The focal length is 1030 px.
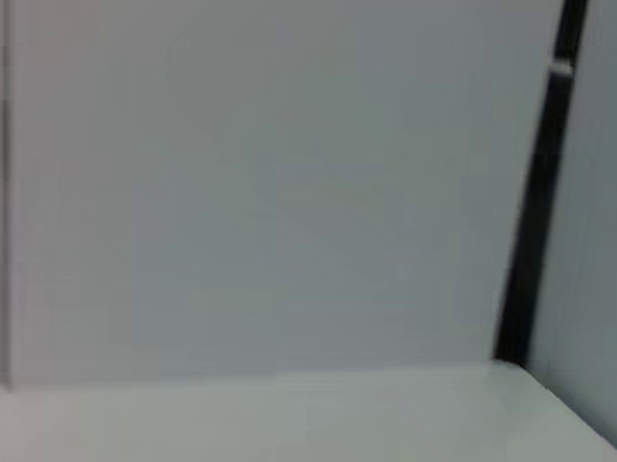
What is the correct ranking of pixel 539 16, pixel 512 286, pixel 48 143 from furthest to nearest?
pixel 512 286 > pixel 539 16 > pixel 48 143

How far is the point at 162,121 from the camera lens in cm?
72.8

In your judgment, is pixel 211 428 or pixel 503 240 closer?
pixel 211 428

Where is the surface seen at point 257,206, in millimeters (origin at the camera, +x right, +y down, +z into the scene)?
(-38, -18, 776)

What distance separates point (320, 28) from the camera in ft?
2.426

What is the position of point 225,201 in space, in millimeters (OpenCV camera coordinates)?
(-61, -22, 765)

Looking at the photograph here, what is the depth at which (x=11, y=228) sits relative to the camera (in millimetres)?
722

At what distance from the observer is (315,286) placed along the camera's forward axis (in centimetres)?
81.8

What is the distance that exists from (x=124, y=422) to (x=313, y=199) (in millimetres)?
213

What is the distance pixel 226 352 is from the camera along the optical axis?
813mm

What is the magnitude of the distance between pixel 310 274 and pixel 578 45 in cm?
28.3

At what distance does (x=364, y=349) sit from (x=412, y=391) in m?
0.054

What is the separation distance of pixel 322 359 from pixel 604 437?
0.234 meters

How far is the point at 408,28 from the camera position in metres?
0.762

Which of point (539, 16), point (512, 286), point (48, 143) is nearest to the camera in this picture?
point (48, 143)

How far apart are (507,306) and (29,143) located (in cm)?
42.9

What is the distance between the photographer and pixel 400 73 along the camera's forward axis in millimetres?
774

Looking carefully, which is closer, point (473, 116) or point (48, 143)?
point (48, 143)

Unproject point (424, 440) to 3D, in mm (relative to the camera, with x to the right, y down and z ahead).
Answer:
(85, 156, 758)

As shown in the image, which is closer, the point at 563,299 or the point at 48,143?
the point at 48,143

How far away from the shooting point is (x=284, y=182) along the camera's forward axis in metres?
0.776

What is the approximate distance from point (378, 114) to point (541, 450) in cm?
28.2

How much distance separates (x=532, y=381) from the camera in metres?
0.883
